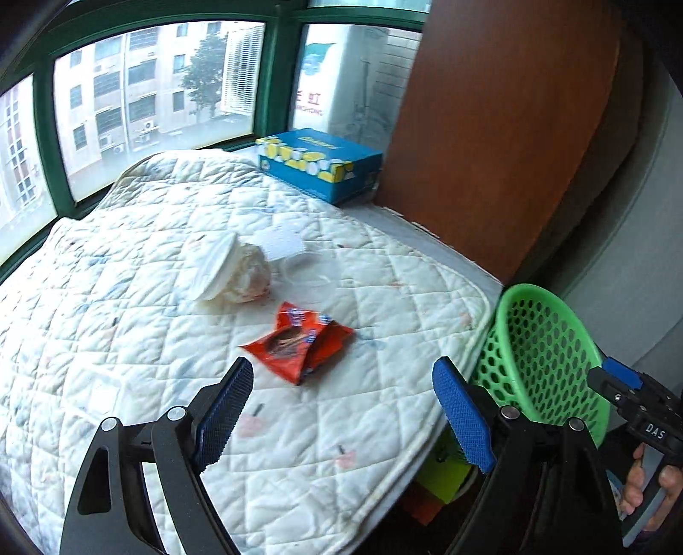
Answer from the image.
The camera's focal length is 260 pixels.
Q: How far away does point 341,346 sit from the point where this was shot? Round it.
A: Roughly 11 in.
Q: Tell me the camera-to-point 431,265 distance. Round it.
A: Roughly 16 in.
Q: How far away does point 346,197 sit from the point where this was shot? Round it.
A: Roughly 19 in.
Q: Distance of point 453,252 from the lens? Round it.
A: Roughly 18 in.
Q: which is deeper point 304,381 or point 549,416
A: Point 549,416.
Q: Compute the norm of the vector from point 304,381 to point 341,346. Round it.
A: Roughly 2 in.
